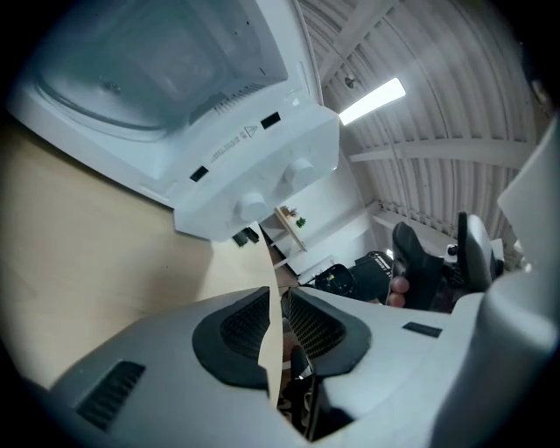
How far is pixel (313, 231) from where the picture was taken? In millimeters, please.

3225 millimeters

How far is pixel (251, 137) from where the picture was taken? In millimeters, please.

131 millimeters

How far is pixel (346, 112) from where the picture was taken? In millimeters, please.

1439 millimeters

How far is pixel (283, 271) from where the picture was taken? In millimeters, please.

2814 millimeters

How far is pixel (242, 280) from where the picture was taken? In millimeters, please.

250 millimeters

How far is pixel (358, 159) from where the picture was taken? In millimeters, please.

2399 millimeters

